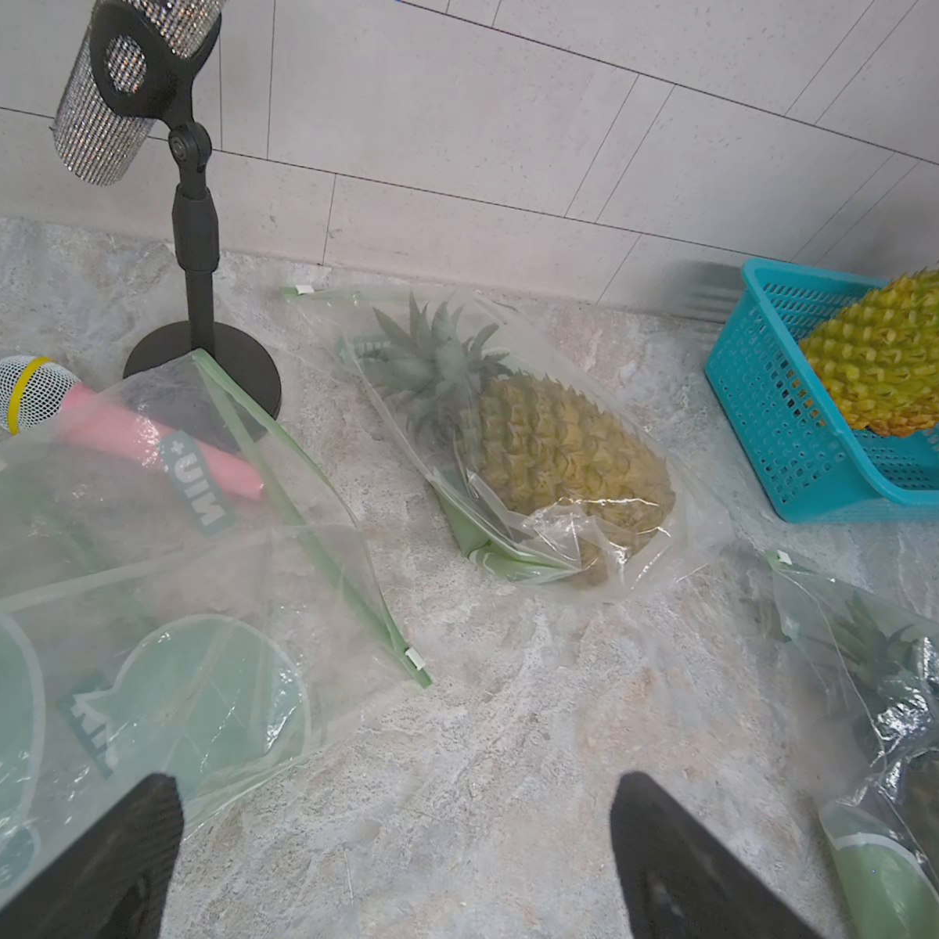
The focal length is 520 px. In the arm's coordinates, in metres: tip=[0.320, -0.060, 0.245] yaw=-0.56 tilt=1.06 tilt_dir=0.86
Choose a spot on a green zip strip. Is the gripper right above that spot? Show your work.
Green zip strip: at (372, 614)
Where the gripper would land: (289, 832)
Offset right in the picture: about 0.041 m
Offset up in the picture: about 0.115 m
Picture right, in the arm's axes = (cos(yaw), sin(yaw)) = (cos(-0.56), sin(-0.56)) = (0.847, -0.531)
Picture up, in the arm's axes = (-sin(yaw), cos(yaw)) = (0.531, 0.847)
Move = offset right * picture right + offset up * picture up = 0.041 * (0.847, -0.531) + 0.115 * (0.531, 0.847) = (0.096, 0.076) m
Goal = tip + move = (0.320, -0.060) + (0.096, 0.076) = (0.416, 0.016) m
Distance to move = sqrt(0.096^2 + 0.076^2) = 0.122 m
Lined up (within 0.02 m)? 0.122 >= 0.02, so no
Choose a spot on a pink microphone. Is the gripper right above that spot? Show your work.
Pink microphone: at (34, 389)
Where the gripper would land: (289, 832)
Offset right in the picture: about -0.177 m
Offset up in the picture: about 0.208 m
Picture right, in the arm's axes = (cos(yaw), sin(yaw)) = (cos(-0.56), sin(-0.56)) = (0.847, -0.531)
Picture up, in the arm's axes = (-sin(yaw), cos(yaw)) = (0.531, 0.847)
Move = offset right * picture right + offset up * picture up = -0.177 * (0.847, -0.531) + 0.208 * (0.531, 0.847) = (-0.039, 0.270) m
Goal = tip + move = (0.320, -0.060) + (-0.039, 0.270) = (0.281, 0.210) m
Distance to move = sqrt((-0.039)^2 + 0.270^2) = 0.273 m
Lined up (within 0.02 m)? 0.273 >= 0.02, so no
